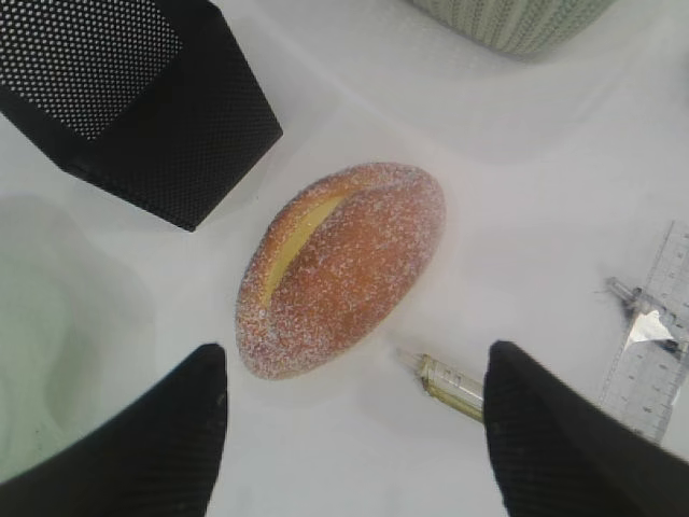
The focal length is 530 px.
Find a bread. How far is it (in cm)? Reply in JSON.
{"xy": [348, 247], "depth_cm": 19.9}
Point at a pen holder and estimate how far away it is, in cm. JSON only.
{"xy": [518, 27], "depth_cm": 23.8}
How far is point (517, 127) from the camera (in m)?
0.268
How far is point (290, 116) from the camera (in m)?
0.278
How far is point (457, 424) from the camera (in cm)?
24.4
